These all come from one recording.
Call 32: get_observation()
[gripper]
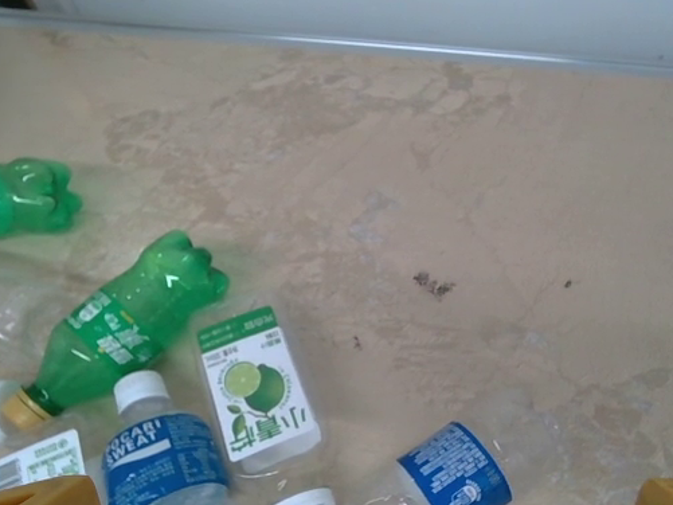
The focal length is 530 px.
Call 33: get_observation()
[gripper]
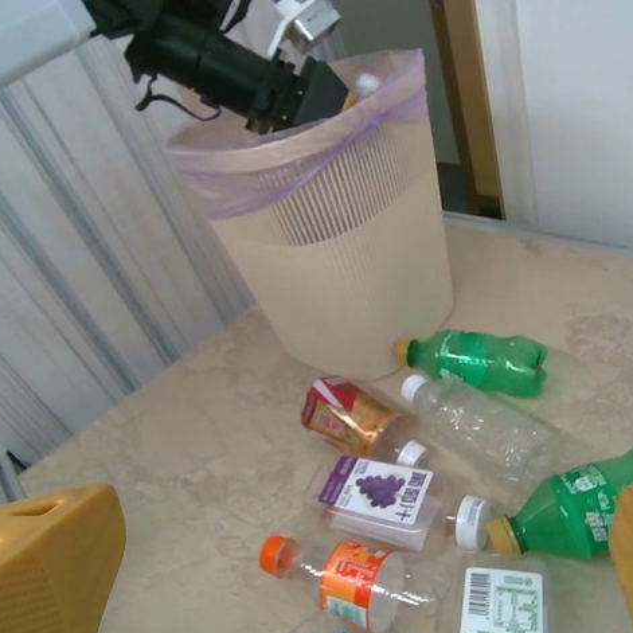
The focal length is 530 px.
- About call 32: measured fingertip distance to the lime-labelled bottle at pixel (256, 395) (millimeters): 235
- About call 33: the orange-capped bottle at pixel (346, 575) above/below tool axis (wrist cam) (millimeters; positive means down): 265
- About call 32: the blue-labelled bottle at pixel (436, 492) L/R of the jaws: right
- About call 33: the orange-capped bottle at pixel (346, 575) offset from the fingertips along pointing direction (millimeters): 188
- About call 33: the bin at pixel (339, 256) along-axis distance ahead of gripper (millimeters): 425
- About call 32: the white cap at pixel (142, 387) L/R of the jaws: left
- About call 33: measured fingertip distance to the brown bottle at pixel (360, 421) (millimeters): 415
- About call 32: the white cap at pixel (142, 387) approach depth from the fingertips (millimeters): 197
